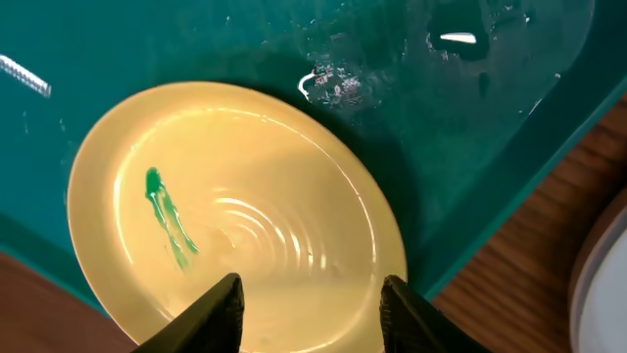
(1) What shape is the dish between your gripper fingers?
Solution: Round and shallow
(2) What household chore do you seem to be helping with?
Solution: Dishwashing
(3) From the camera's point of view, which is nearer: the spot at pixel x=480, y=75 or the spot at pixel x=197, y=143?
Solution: the spot at pixel x=480, y=75
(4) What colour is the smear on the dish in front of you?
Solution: The smear is green.
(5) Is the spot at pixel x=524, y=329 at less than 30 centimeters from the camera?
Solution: yes
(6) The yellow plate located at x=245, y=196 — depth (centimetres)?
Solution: 17.1 centimeters
